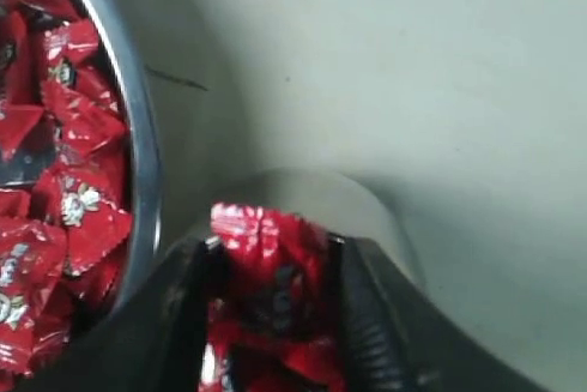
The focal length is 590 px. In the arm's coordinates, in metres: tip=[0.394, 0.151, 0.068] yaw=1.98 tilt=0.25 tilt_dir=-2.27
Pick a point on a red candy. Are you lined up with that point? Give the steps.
Red candy: pixel (262, 234)
Where the gripper would land: (276, 280)
Error right in the picture ~ -0.002 m
Error up in the picture ~ 0.012 m
Picture right, in the arm's axes = (cos(yaw), sin(yaw)) = (cos(1.98), sin(1.98)) = (-0.398, 0.917)
Picture up, in the arm's axes = (-sin(yaw), cos(yaw)) = (-0.917, -0.398)
Move = error right * picture right + error up * picture up = -0.002 * (-0.398, 0.917) + 0.012 * (-0.917, -0.398) = (-0.010, -0.007) m
Goal = tip + move = (0.394, 0.151) + (-0.010, -0.007) = (0.384, 0.144) m
Length of the move = sqrt((-0.010)**2 + (-0.007)**2) = 0.012 m
Lined up (within 0.02 m)? 0.012 < 0.02, so yes
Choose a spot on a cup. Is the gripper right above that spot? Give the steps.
Cup: pixel (382, 209)
Where the gripper would land: (276, 280)
Error right in the picture ~ 0.028 m
Error up in the picture ~ -0.007 m (as if seen from straight overhead; perspective puts the point's pixel above the landing spot)
Picture right, in the arm's axes = (cos(yaw), sin(yaw)) = (cos(1.98), sin(1.98)) = (-0.398, 0.917)
Picture up, in the arm's axes = (-sin(yaw), cos(yaw)) = (-0.917, -0.398)
Move = error right * picture right + error up * picture up = 0.028 * (-0.398, 0.917) + (-0.007) * (-0.917, -0.398) = (-0.005, 0.028) m
Goal = tip + move = (0.394, 0.151) + (-0.005, 0.028) = (0.389, 0.179) m
Length of the move = sqrt((-0.005)**2 + 0.028**2) = 0.028 m
Lined up (within 0.02 m)? 0.028 >= 0.02, so no
